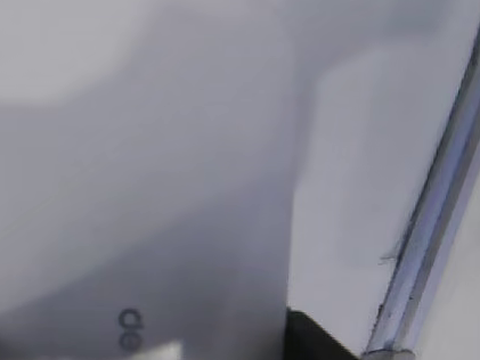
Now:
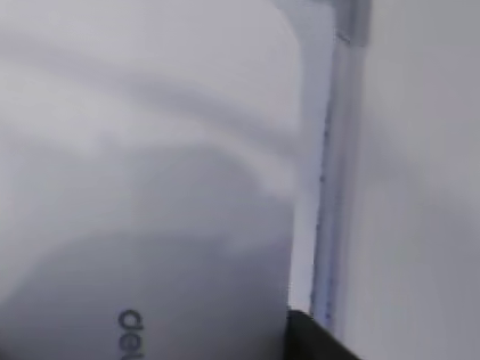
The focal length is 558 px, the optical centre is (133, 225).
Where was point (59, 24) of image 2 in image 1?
out of view
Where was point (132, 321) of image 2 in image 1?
moved
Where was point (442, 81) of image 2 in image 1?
out of view
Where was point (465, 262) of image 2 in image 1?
out of view
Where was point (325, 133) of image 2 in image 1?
out of view
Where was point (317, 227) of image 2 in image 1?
out of view
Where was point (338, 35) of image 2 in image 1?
out of view
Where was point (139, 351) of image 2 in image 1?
moved
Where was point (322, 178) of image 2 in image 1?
out of view
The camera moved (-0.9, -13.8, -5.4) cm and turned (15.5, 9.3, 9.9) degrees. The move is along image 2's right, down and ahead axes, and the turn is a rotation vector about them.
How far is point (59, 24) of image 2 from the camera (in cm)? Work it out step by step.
In image 1: out of view, so can't triangulate
Depth by eye ≈ 9.4 cm
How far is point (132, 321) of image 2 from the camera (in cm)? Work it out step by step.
In image 1: it moved, so can't triangulate
Depth by eye ≈ 10.3 cm
